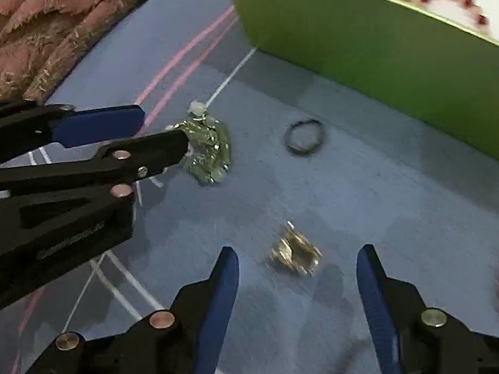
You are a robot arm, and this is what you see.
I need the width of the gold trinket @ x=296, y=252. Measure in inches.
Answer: About 0.8 inches
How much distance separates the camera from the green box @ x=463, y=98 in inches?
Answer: About 5.1 inches
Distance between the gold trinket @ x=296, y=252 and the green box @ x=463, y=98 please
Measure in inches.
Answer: About 3.9 inches
